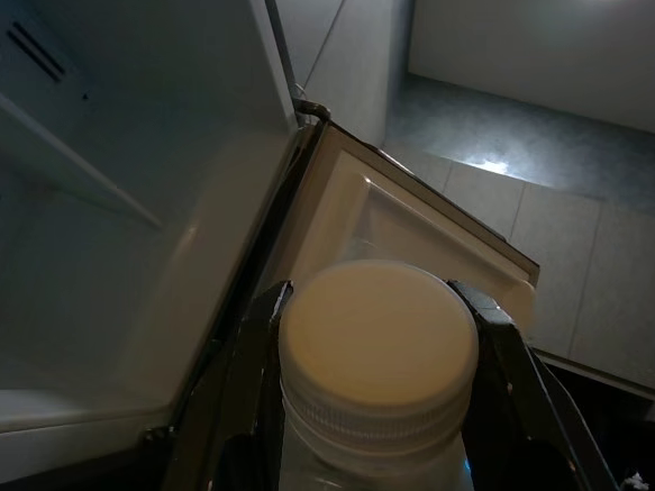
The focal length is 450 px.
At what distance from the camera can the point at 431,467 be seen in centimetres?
7.5

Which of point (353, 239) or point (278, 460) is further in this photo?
point (353, 239)

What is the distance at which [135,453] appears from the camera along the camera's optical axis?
44.4 centimetres

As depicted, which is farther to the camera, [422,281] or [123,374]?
[123,374]

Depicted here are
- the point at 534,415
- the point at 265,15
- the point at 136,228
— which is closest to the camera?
the point at 534,415

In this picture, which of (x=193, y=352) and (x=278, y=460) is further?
(x=193, y=352)

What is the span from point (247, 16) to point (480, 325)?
0.408 meters

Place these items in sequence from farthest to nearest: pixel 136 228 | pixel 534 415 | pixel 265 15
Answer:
pixel 136 228 > pixel 265 15 > pixel 534 415

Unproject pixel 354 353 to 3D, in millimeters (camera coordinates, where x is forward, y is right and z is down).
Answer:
(73, 4, 17)

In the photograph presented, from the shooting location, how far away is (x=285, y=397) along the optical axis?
0.075 meters

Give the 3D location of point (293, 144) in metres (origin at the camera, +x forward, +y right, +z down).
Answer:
(0.595, -0.044, -0.134)

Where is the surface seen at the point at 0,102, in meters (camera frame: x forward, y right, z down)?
(0.324, -0.236, -0.103)

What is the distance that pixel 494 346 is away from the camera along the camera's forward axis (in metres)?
0.073

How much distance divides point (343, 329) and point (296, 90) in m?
0.526

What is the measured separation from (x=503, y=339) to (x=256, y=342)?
4.1 cm

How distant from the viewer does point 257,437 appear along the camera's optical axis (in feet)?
0.207

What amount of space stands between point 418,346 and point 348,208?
0.513 metres

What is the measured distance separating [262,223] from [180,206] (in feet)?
0.378

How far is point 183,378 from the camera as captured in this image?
0.546m

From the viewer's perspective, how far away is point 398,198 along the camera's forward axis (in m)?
0.624

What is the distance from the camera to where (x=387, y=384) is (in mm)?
70

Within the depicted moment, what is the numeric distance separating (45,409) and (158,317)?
0.207m

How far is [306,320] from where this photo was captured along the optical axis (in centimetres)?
7.8
